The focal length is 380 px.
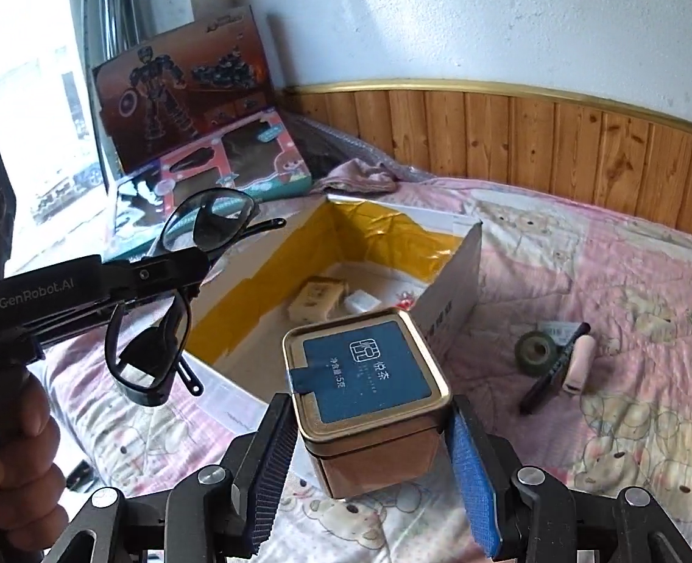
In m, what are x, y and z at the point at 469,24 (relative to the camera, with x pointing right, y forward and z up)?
(0.227, 0.572, 0.501)

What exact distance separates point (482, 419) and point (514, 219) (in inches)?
16.92

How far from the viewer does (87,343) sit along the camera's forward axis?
1.722 ft

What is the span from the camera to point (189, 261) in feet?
0.591

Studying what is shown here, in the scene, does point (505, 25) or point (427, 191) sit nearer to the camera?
point (505, 25)

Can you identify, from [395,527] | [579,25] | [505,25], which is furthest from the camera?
[505,25]

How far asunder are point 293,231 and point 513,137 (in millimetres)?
481

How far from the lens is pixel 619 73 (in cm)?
44.9

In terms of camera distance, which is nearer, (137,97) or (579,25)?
(579,25)

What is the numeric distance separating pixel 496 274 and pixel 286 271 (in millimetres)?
297

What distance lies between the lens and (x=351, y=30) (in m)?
0.726

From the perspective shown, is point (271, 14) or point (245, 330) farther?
point (271, 14)

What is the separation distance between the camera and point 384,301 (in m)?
0.499

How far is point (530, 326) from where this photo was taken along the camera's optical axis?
41.9 cm

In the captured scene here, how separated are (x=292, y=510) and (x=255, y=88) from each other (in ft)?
3.065

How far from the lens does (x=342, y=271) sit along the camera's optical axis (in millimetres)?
568

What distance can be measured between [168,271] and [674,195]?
2.534ft

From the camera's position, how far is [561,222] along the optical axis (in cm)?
60.8

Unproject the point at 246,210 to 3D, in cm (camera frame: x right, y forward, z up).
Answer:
(-6.2, 22.5, 4.4)

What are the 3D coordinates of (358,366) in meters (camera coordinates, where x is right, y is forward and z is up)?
(0.004, 0.117, -0.027)

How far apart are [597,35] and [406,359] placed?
2.268 ft

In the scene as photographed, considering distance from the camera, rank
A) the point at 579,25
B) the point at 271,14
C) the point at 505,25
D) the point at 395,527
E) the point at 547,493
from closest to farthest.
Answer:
1. the point at 547,493
2. the point at 395,527
3. the point at 579,25
4. the point at 505,25
5. the point at 271,14

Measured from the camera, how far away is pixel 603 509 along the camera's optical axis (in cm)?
5.6
